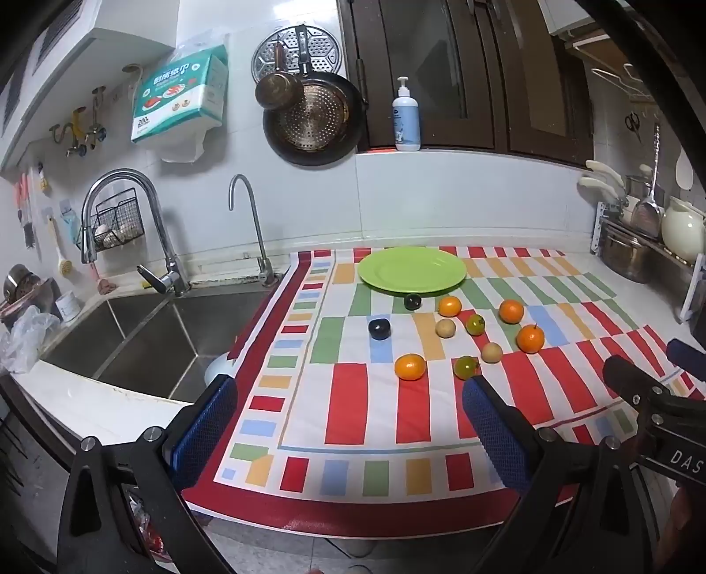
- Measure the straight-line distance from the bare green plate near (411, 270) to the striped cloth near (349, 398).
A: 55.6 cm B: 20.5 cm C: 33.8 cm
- C
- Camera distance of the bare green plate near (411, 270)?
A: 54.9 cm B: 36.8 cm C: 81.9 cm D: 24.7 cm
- A
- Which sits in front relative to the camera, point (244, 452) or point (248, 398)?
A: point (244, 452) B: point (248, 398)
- A
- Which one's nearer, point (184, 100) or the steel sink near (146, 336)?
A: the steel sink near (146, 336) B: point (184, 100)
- B
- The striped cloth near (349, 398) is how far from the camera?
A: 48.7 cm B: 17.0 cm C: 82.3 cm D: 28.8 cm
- D
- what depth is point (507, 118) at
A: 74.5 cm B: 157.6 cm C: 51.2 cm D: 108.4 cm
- C
